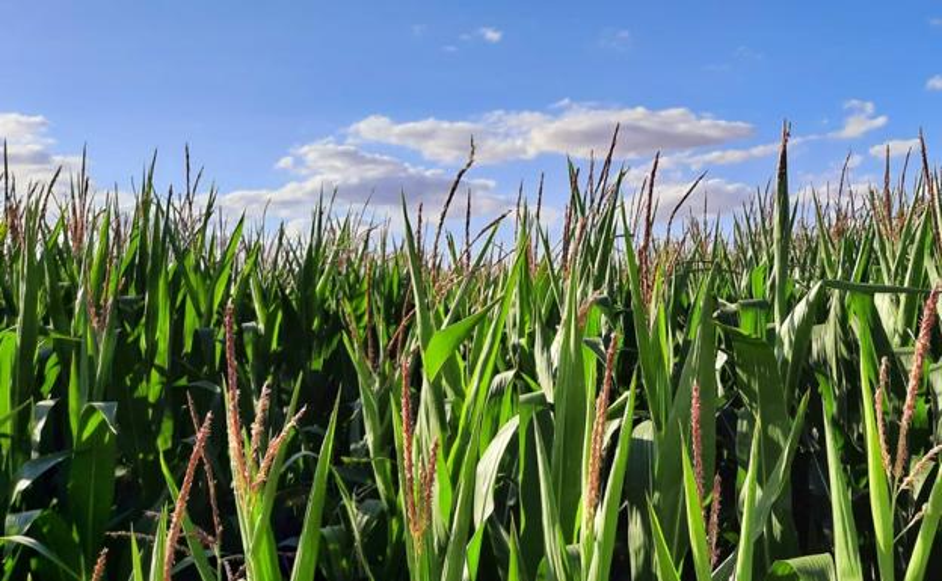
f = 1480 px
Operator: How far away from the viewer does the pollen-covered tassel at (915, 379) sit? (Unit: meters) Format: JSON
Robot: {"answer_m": 1.86}
